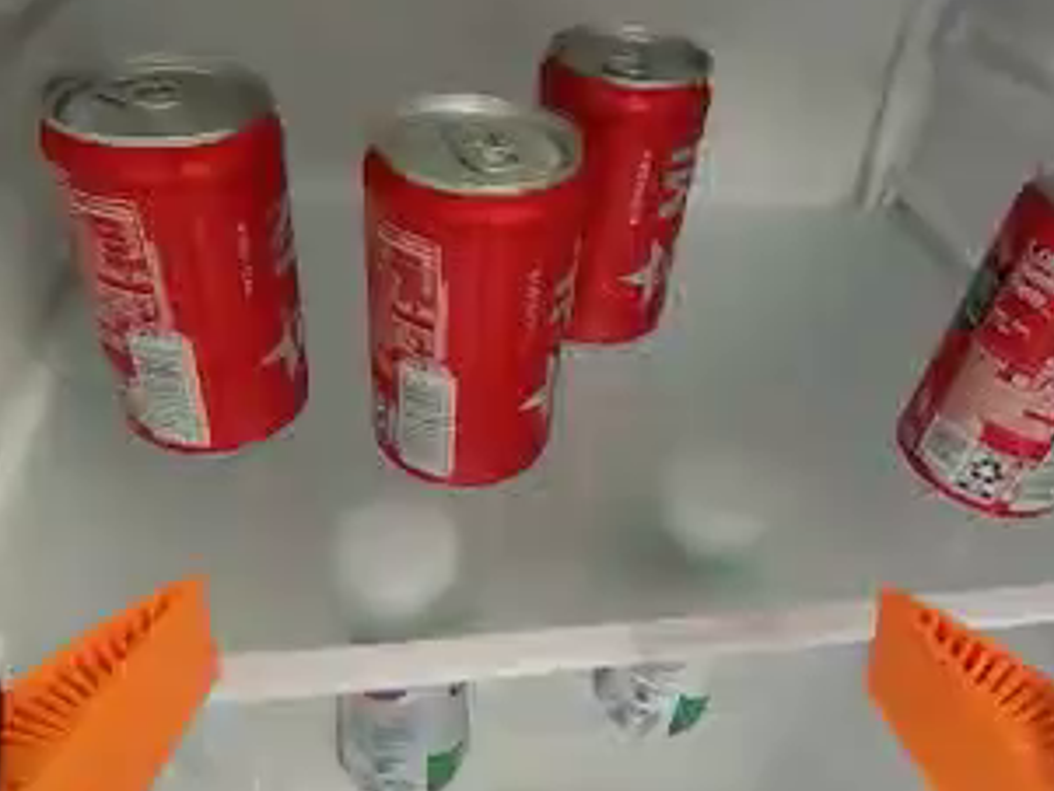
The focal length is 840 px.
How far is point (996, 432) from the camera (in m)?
0.254
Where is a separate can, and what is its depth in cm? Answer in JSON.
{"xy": [474, 194], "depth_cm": 19.3}
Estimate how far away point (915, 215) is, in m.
0.426
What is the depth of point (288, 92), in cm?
36.6
